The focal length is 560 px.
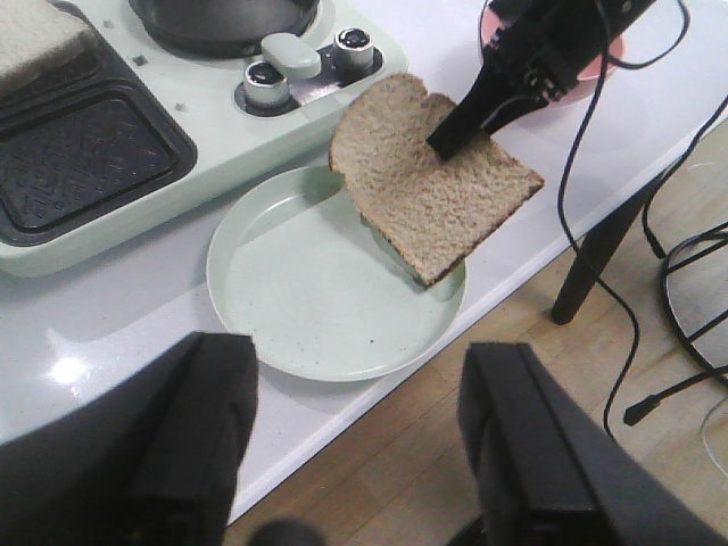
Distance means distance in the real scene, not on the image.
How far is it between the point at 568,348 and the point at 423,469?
0.44 metres

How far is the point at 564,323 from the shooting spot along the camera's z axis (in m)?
1.31

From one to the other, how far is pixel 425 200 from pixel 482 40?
204 millimetres

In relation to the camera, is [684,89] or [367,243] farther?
[684,89]

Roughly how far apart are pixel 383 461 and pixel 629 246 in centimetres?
85.6

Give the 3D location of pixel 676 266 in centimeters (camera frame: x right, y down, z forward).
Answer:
(76.7, 4.7, 138.7)

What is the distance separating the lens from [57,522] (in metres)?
0.06

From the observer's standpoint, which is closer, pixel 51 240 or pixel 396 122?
pixel 51 240

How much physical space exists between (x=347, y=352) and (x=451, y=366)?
912 mm

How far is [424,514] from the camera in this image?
3.459 feet

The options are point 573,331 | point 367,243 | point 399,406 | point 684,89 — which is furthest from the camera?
point 573,331

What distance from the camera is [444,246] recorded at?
387mm

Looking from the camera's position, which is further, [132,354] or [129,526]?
[132,354]

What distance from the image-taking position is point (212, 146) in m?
0.41

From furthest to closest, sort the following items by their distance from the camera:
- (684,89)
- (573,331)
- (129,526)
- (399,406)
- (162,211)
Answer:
(573,331) → (399,406) → (684,89) → (162,211) → (129,526)

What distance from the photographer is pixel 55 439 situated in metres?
0.07

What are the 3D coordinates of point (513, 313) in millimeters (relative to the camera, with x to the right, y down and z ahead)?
(351, 155, 1320)

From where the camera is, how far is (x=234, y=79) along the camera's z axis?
0.45 metres

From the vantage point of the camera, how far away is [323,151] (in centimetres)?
49.0

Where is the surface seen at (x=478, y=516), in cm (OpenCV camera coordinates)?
(21.3, 50.7, 105.7)

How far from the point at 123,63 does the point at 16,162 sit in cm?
11.7

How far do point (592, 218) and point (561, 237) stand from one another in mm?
38

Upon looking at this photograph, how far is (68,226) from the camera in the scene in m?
0.36
